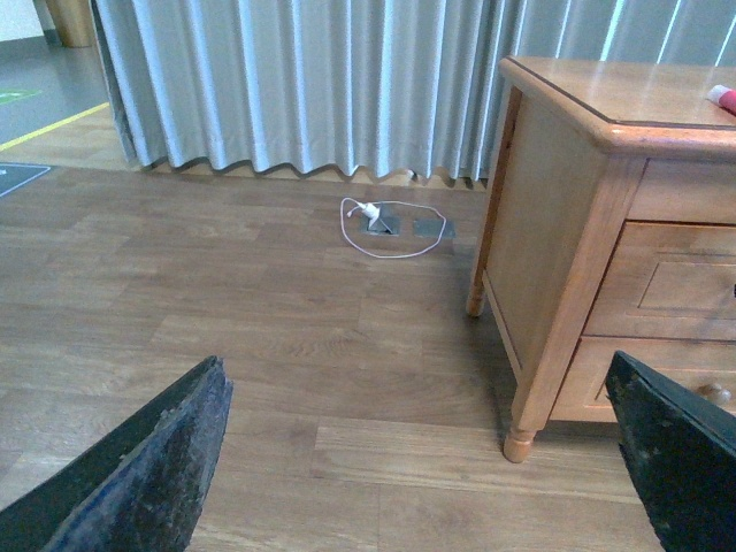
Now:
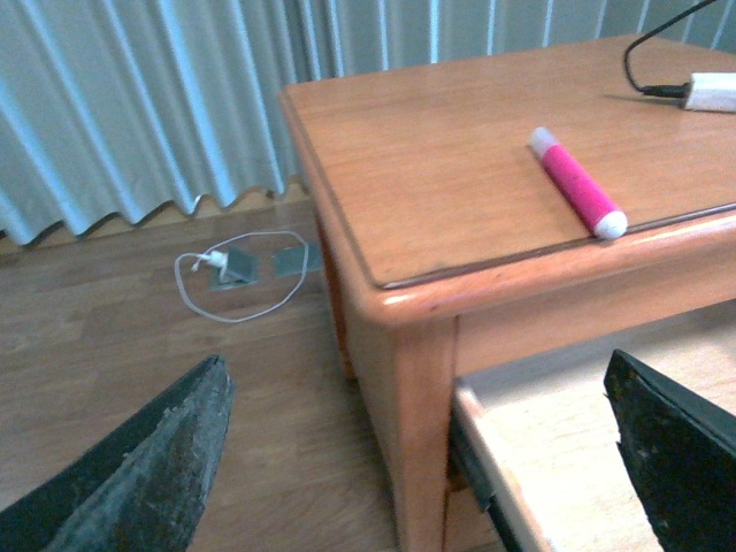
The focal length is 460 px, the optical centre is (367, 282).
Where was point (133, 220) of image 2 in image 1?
[303, 170]
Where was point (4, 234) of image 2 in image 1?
[206, 159]
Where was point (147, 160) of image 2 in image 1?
[329, 124]
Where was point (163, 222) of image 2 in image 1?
[324, 179]
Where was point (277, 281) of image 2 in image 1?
[416, 239]
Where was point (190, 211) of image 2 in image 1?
[349, 173]
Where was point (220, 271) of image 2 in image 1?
[370, 221]
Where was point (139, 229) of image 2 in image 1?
[304, 179]
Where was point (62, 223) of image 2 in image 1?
[248, 161]
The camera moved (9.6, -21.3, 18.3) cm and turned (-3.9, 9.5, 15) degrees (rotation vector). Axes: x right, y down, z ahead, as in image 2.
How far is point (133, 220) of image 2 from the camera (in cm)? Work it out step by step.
Same point in image 1: (303, 170)
Lens distortion: small
Without the rotation = (303, 170) rotated by (3.9, -9.5, -15) degrees = (188, 163)
Parallax in y = 163 - 220 = -57 px
Pixels from centre = 163 - 282 = -119 px
Depth = (focal length · move down - pixels from centre · move ahead) / parallax = (460 · (-21.3) - (-119) · 18.3) / (-57) = (-9798 - (-2177.7)) / (-57) = -7620.3 / (-57) = 133.7 cm
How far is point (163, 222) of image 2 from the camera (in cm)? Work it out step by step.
Same point in image 1: (324, 179)
Lens distortion: small
Without the rotation = (324, 179) rotated by (3.9, -9.5, -15) degrees = (213, 167)
Parallax in y = 167 - 222 = -55 px
Pixels from centre = 167 - 282 = -115 px
Depth = (focal length · move down - pixels from centre · move ahead) / parallax = (460 · (-21.3) - (-115) · 18.3) / (-55) = (-9798 - (-2104.5)) / (-55) = -7693.5 / (-55) = 139.9 cm
